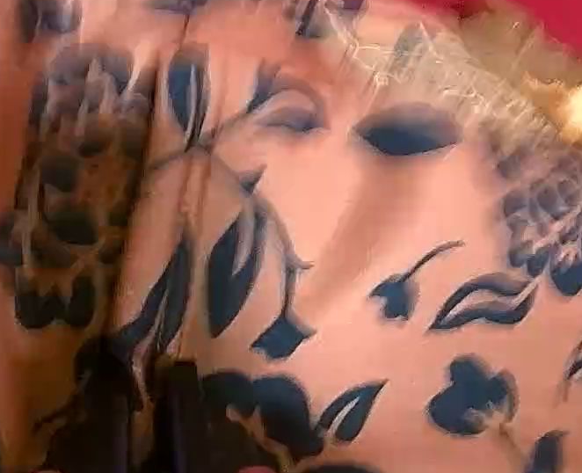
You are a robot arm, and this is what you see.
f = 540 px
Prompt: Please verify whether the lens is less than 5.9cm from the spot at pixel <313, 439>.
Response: no

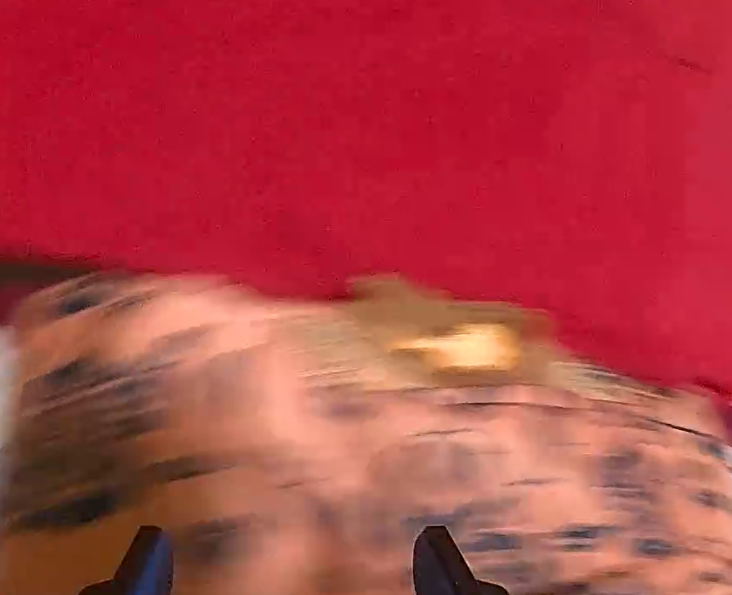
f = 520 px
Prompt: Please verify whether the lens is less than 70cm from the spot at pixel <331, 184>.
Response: yes

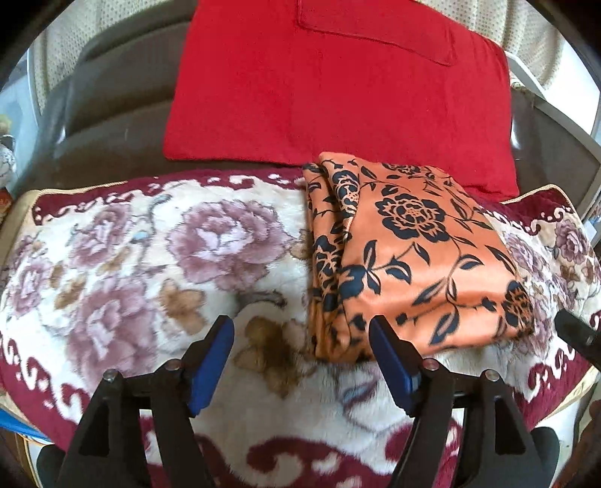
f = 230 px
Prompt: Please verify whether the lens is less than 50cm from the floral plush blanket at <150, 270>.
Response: yes

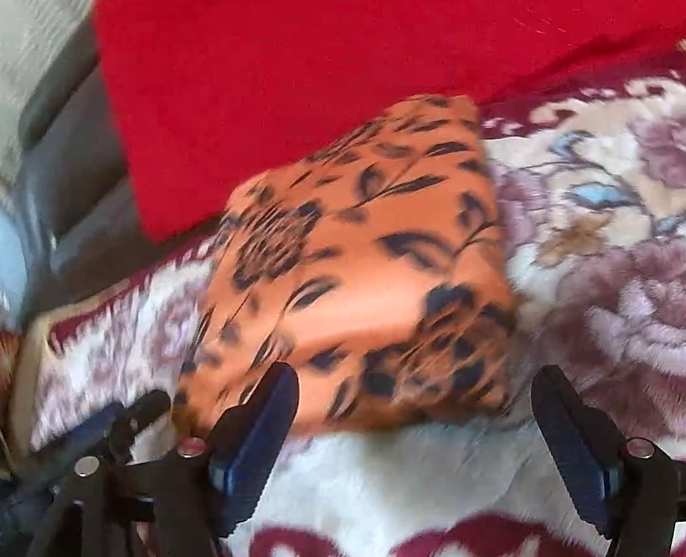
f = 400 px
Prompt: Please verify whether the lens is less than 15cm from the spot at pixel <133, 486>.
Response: yes

